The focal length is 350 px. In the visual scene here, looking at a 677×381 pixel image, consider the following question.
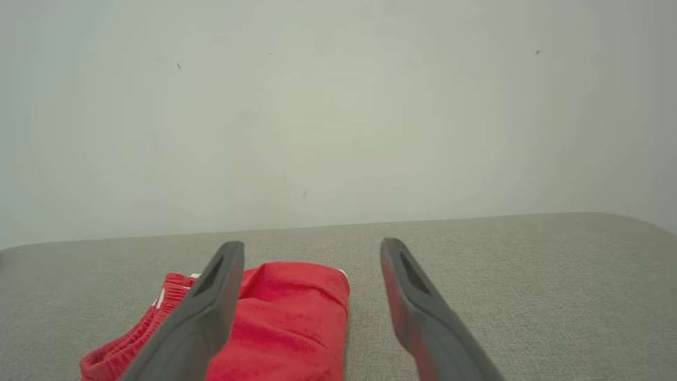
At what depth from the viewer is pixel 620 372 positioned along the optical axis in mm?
213

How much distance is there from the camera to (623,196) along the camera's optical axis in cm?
60.1

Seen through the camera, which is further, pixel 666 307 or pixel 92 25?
pixel 92 25

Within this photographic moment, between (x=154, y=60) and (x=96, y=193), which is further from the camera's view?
(x=96, y=193)

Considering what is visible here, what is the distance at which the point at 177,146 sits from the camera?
648 mm

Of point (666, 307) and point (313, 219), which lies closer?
point (666, 307)

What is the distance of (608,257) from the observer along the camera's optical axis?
34.8 cm

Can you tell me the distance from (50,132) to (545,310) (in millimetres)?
865

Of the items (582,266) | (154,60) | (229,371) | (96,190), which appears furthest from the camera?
(96,190)

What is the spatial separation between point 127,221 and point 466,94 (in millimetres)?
702

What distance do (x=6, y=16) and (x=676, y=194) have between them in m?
1.23

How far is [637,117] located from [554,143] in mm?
128

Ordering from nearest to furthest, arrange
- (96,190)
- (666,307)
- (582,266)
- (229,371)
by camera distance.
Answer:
(229,371), (666,307), (582,266), (96,190)

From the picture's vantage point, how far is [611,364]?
0.719 feet

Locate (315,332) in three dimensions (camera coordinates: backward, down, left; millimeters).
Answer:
(-217, 95, 15)

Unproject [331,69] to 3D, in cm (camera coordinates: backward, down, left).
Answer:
(-58.9, -19.5, 1.2)

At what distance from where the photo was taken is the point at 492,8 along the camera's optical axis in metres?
0.55

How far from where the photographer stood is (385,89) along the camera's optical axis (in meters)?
0.59

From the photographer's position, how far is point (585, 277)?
12.45 inches

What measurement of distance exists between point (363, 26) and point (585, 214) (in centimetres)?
42.9

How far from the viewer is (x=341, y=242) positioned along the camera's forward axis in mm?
421

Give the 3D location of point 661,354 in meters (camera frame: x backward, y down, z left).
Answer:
(-0.224, 0.114, -0.228)

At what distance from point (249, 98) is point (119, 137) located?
272mm
